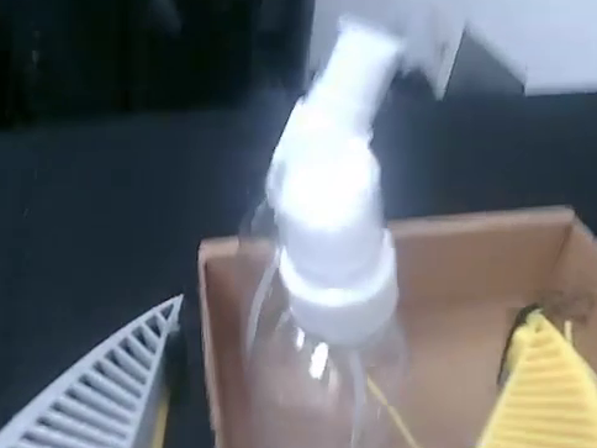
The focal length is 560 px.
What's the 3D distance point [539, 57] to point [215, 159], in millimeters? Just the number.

866

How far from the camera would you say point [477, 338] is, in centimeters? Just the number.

26.9

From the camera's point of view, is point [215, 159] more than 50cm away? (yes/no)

No.

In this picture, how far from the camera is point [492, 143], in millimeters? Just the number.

382

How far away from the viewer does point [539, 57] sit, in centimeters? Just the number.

103.3

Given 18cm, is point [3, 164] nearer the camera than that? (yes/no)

No.

